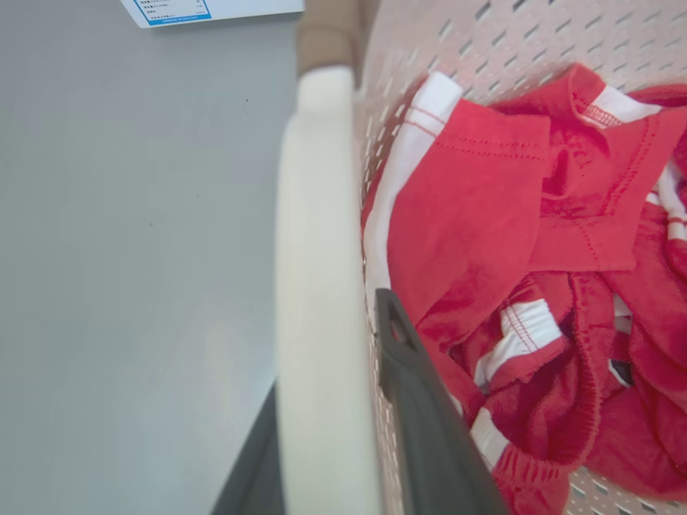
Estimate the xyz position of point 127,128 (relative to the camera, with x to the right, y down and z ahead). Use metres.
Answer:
(-0.099, -0.059, 0.165)

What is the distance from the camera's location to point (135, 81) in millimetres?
166

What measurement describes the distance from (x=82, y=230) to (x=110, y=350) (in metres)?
0.057

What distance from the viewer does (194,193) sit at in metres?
0.168

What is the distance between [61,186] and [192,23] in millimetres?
97

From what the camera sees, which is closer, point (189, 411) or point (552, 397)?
point (552, 397)

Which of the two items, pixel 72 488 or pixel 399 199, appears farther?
pixel 72 488

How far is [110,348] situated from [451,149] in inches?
6.84

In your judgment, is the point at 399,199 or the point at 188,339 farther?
the point at 188,339

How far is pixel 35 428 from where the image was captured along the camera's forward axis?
0.166 m

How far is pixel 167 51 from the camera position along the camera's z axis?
0.168 meters

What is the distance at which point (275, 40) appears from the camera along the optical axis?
0.570 feet

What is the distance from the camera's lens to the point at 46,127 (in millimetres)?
162

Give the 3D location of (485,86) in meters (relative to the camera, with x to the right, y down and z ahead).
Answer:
(0.060, -0.073, 0.147)

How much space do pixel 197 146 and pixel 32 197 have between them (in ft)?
0.252

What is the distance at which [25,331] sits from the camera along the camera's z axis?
6.32 inches

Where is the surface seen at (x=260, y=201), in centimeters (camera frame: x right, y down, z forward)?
(-4.0, -2.7, 17.3)

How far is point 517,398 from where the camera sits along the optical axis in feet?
0.457

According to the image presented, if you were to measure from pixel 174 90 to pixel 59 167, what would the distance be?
63 mm

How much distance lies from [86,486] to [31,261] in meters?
0.113

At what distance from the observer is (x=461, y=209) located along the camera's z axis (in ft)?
0.426
